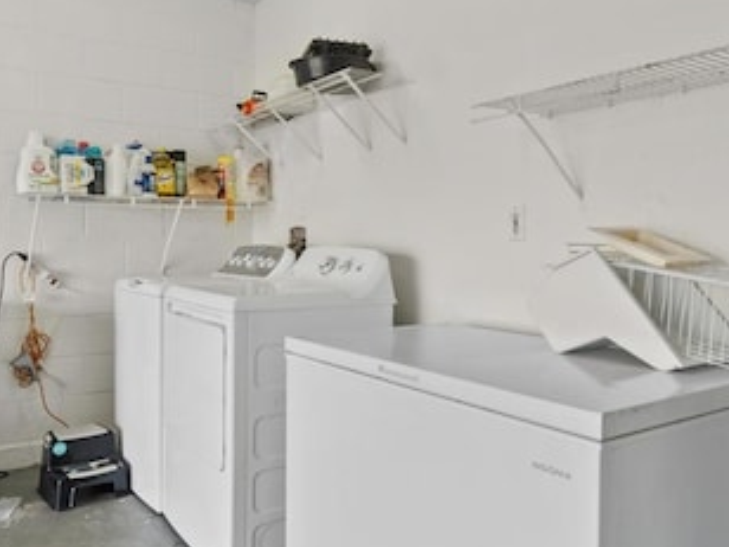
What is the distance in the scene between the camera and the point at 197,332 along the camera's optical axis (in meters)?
2.35

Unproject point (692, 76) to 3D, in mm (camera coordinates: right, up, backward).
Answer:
(812, 488, -1632)

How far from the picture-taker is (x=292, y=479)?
6.33 ft

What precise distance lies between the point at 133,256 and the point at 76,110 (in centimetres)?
78

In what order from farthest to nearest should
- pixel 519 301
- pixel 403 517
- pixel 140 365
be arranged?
pixel 140 365, pixel 519 301, pixel 403 517

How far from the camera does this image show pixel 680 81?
1.67 meters

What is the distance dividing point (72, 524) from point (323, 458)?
1468mm

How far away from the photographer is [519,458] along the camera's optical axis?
4.12ft

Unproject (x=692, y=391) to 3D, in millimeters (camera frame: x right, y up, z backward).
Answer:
(609, -217, -1258)

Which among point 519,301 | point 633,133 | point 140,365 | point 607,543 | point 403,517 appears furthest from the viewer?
point 140,365

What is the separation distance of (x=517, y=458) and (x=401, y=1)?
198 cm

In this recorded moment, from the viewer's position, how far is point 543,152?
2.07m

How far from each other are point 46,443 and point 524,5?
2645 millimetres

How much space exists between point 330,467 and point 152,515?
4.53 ft

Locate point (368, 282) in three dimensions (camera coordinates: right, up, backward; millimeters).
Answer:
(15, -30, -2473)

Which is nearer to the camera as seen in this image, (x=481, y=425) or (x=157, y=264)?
(x=481, y=425)

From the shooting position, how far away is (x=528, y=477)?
4.07 ft

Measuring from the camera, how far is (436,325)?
2.34 m

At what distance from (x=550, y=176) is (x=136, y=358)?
6.20ft

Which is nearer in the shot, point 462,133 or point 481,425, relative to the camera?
point 481,425

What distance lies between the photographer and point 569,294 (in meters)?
1.64

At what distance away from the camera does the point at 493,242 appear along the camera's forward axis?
228cm

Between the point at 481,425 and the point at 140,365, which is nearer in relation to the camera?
the point at 481,425
